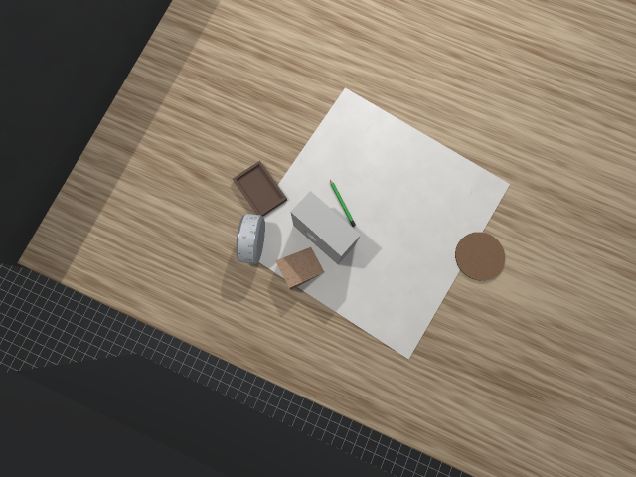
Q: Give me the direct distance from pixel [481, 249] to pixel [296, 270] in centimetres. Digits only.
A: 33.9
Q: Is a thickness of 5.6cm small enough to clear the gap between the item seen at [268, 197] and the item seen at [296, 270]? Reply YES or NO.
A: YES
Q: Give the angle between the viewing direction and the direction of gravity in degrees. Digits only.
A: 12
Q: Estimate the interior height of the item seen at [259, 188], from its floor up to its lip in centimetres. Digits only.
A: 0.8
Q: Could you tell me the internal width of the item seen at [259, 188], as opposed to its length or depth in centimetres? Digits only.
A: 5.2
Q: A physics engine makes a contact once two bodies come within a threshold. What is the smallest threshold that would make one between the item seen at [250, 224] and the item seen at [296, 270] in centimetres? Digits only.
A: 3.0
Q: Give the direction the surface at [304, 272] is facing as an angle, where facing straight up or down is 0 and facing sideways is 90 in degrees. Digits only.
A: 33
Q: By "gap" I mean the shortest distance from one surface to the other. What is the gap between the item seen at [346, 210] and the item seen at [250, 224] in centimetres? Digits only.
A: 14.3
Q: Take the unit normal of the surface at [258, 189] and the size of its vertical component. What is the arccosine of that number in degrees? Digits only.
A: 0
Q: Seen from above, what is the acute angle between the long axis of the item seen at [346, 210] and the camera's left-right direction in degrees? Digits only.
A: 64
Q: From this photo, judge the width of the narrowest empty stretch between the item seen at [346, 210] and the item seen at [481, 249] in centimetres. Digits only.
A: 18.9
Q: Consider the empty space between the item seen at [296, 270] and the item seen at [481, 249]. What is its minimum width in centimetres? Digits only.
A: 24.0
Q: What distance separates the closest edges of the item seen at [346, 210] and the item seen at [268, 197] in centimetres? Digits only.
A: 8.6
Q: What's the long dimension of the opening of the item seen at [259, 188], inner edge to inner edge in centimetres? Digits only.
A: 8.0
